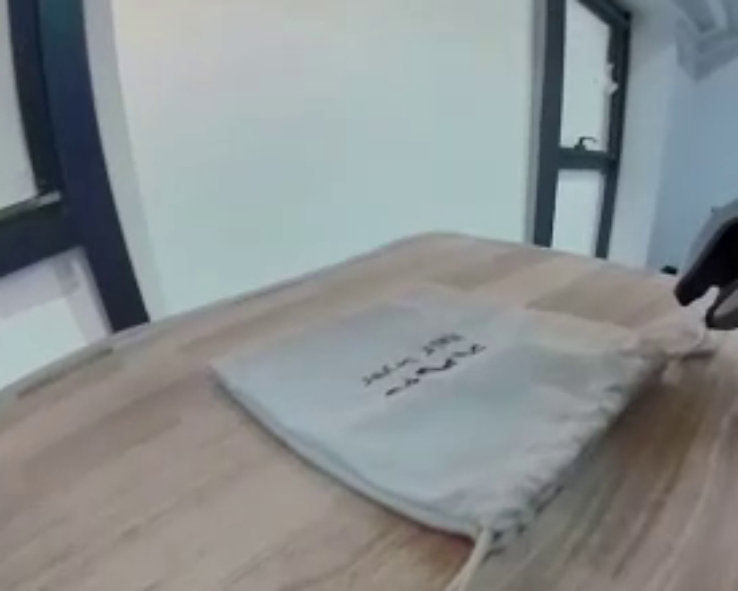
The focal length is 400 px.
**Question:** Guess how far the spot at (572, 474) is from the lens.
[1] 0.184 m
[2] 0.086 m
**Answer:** [1]

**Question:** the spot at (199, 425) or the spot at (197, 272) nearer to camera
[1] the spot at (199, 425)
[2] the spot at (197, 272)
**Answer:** [1]

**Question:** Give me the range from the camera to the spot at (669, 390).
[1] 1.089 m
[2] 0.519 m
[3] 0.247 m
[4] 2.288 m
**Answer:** [3]

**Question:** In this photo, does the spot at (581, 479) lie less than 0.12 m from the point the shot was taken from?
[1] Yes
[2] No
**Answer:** [2]

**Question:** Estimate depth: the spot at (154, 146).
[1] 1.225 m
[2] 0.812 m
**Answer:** [2]

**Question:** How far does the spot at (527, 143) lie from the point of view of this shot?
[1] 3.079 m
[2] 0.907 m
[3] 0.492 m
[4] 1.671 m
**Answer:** [4]

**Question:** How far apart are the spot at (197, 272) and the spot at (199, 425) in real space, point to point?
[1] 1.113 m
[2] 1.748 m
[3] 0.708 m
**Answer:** [3]

